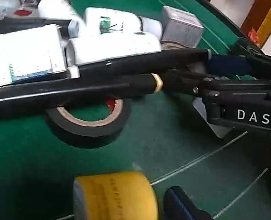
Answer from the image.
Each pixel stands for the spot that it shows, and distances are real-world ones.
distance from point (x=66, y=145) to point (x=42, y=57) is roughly 0.06 m
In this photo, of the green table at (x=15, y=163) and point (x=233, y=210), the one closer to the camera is the green table at (x=15, y=163).
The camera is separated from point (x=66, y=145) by 0.13 m.
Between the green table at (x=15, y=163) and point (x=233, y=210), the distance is 0.17 m.
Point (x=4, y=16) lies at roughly 0.20 m from the camera.
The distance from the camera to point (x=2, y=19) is 0.17 m.
